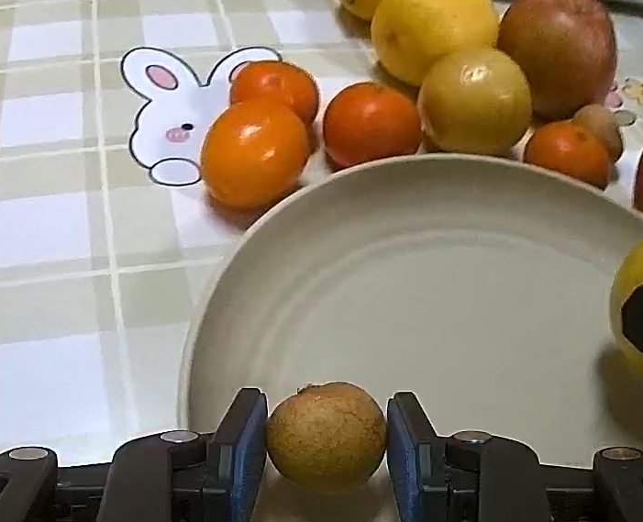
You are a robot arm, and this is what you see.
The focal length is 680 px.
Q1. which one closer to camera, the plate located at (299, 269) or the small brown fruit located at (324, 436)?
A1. The small brown fruit

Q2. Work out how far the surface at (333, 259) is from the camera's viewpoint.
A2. ~0.215 meters

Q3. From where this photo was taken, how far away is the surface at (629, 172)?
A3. ~0.291 meters

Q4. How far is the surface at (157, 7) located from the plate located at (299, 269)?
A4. ~0.184 meters

